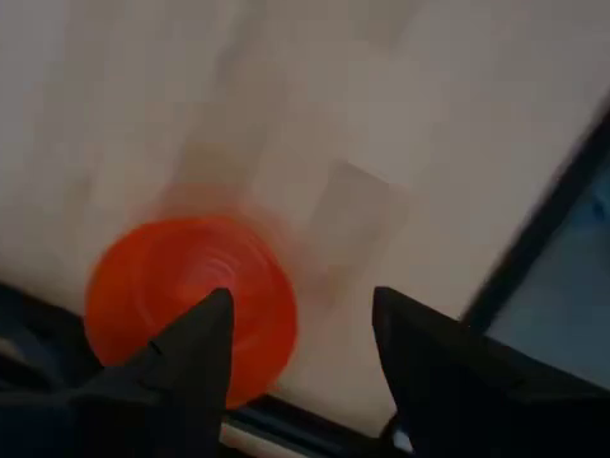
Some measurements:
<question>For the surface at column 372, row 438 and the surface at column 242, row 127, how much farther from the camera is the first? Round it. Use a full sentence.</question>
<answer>The distance from the camera to the surface at column 372, row 438 exceeds that to the surface at column 242, row 127 by 3 inches.</answer>
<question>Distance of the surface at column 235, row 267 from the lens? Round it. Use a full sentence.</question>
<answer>The distance from the camera to the surface at column 235, row 267 is 10 inches.</answer>
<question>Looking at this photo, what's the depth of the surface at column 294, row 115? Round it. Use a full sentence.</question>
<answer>The camera depth at the surface at column 294, row 115 is 9 inches.</answer>
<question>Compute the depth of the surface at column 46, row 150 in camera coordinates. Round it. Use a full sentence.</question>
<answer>Seen from the camera, the surface at column 46, row 150 lies at a depth of 9 inches.</answer>
